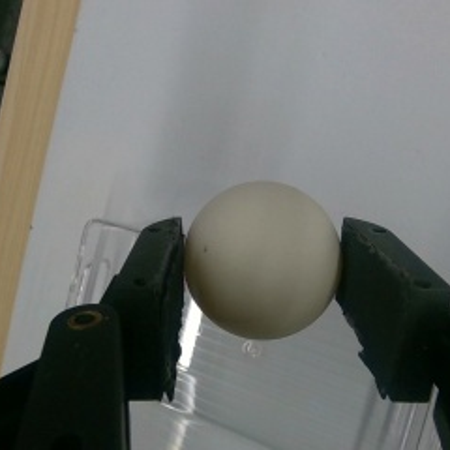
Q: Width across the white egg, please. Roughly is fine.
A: 4 cm
